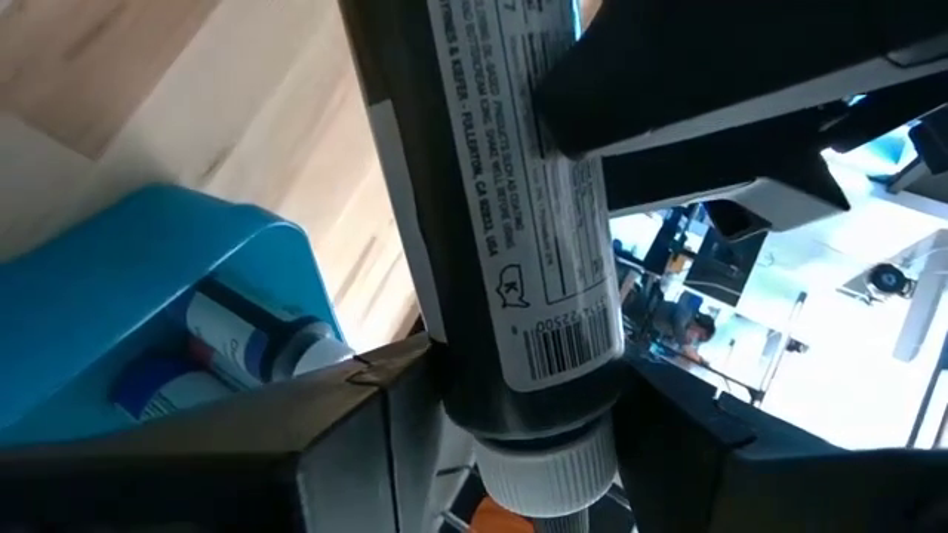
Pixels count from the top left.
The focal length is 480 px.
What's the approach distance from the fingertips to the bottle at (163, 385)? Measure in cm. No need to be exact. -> 8 centimetres
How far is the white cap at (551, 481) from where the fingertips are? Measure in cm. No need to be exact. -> 3 centimetres
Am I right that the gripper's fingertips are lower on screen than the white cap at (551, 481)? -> no
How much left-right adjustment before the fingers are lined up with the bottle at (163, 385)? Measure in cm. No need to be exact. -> 15 centimetres left
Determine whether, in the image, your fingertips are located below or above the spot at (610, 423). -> above
